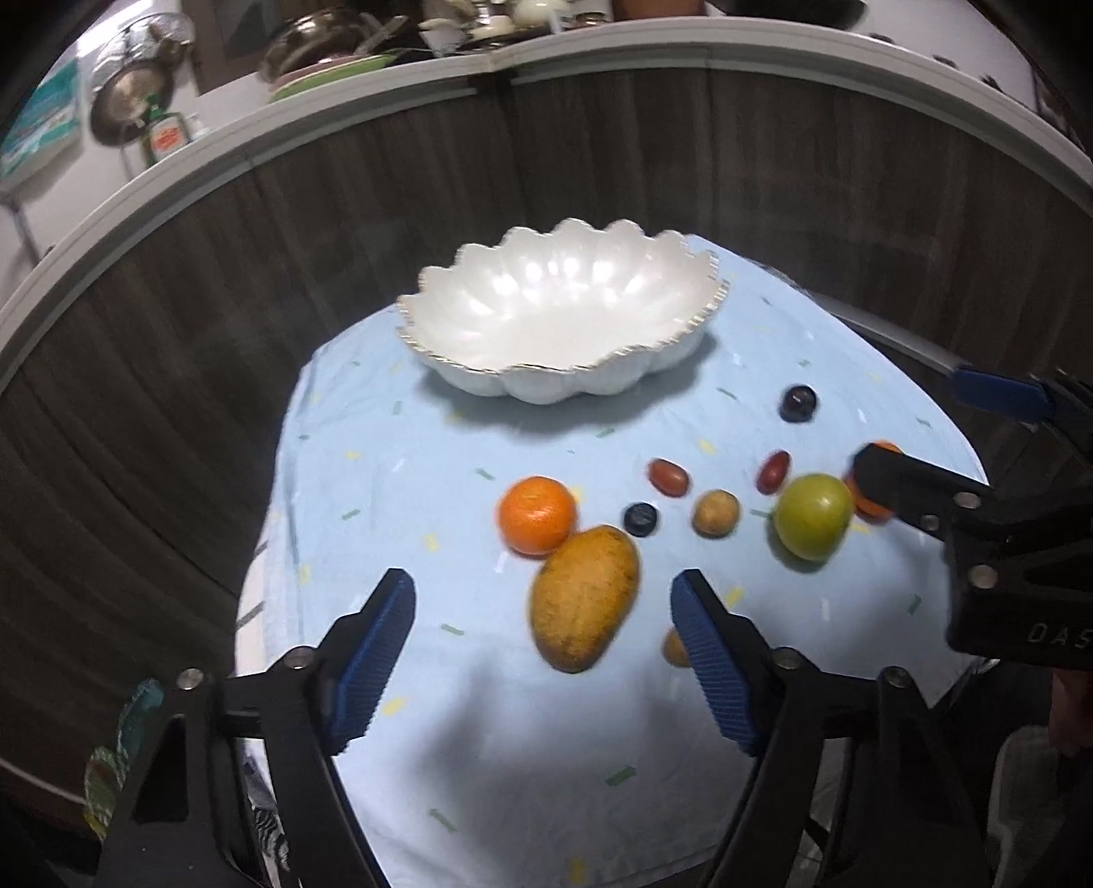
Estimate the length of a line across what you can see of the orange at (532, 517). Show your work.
True span ≈ 4.6 cm
Endpoints: (505, 544), (565, 487)
Span in pixels = √((565 - 505)² + (544 - 487)²) = 83 px
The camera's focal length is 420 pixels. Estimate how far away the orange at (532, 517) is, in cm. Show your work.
Depth = focal length · true span / span in pixels = 420 · 4.6 / 83 = 23.3 cm
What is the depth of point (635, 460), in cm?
27.3
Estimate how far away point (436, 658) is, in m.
0.204
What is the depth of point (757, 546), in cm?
21.4
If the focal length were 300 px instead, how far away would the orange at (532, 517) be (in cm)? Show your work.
Depth = focal length · true span / span in pixels = 300 · 4.6 / 83 = 16.6 cm
